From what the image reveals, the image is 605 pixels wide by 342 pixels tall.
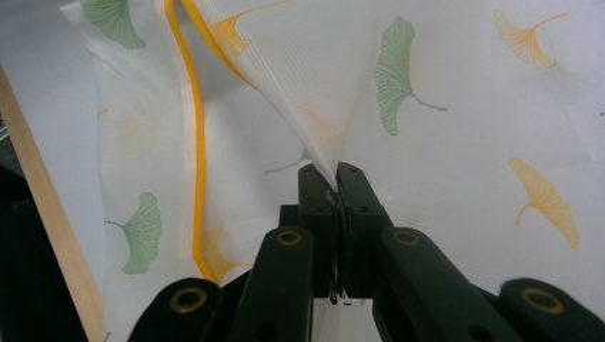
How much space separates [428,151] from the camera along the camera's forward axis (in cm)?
20.8

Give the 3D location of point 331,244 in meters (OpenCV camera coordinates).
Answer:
(0.008, 0.019, 0.081)

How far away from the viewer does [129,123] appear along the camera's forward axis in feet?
0.785

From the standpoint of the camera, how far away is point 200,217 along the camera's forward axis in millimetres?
214

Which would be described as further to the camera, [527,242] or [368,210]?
[527,242]

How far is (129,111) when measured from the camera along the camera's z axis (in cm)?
24.1

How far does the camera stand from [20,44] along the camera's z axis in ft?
0.915

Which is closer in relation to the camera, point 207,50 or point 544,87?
point 544,87

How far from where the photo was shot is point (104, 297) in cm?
21.0

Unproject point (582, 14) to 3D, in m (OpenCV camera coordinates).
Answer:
(0.203, -0.113, 0.224)

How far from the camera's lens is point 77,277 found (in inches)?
8.79

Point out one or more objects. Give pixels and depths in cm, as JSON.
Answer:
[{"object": "thin printed cloth", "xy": [457, 107], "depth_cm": 21.4}]

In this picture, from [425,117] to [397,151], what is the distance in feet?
0.106

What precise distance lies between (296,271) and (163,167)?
7.69 inches

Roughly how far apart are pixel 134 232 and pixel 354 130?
17.0 cm

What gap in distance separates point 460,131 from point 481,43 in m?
0.073

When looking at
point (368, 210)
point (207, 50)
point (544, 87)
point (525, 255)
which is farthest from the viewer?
point (207, 50)

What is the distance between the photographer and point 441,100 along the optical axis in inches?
8.54
